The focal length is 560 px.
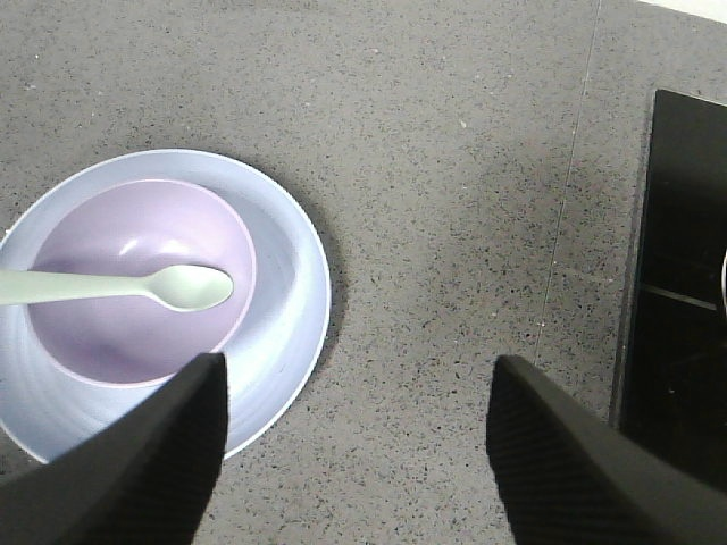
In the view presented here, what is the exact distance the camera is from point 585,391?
0.381 m

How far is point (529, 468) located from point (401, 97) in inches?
16.71

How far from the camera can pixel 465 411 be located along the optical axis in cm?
37.3

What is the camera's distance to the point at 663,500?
0.068 meters

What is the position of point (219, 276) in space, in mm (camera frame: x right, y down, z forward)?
(-99, 16, 387)

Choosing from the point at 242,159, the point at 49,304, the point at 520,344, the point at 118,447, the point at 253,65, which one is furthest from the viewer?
the point at 253,65

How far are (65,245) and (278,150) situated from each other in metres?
0.172

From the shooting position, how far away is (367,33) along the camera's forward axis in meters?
0.516

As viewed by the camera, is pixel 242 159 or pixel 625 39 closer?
pixel 242 159

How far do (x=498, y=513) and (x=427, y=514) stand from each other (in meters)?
0.044

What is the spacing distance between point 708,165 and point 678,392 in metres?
0.196

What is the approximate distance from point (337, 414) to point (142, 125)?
0.926 ft

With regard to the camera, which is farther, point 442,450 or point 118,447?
point 442,450

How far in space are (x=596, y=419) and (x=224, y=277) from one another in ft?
1.070

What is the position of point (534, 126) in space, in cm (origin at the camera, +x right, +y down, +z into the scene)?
(14.5, -10.8, 47.6)

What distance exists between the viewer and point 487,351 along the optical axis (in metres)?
0.391

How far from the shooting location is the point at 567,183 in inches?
17.81

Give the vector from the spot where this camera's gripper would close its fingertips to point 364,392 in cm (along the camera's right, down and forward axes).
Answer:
(0.1, 6.3, 25.5)

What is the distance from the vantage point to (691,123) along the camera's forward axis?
1.564 feet

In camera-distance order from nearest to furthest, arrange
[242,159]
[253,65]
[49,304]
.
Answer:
[49,304]
[242,159]
[253,65]

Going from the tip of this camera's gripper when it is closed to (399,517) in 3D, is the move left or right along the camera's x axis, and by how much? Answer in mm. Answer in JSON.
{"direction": "right", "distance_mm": 22}

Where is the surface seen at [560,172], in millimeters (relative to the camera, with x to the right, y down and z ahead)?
(160, -66, 457)

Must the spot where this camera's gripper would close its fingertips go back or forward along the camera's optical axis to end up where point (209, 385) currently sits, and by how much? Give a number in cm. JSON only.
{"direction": "back", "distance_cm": 1.9}

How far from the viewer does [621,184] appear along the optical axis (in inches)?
17.86

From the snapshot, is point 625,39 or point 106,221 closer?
point 106,221

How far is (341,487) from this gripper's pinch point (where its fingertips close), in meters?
0.257

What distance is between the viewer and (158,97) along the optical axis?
1.557 ft
